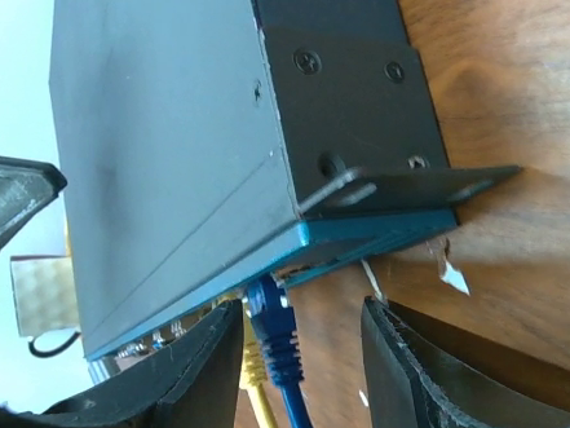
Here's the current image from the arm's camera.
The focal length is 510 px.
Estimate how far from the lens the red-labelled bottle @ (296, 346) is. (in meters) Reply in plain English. This image doesn't seem to have a red-labelled bottle in it.
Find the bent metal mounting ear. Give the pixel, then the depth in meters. (400, 182), 0.090 m
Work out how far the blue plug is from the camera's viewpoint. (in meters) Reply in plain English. In this image, the depth of the blue plug is roughly 0.143 m.
